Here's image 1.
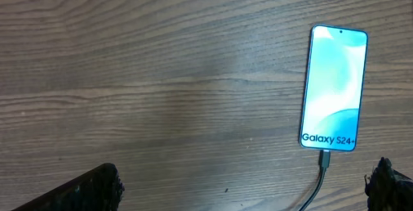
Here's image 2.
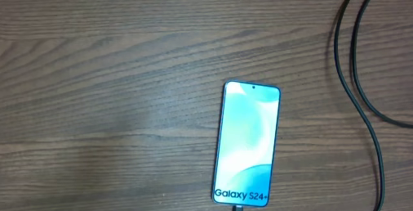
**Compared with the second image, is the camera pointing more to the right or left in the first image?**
left

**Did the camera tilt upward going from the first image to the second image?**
yes

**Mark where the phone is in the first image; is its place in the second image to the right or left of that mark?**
left

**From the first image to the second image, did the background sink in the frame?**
yes

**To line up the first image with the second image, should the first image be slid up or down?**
down

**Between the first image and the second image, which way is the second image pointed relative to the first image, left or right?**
right

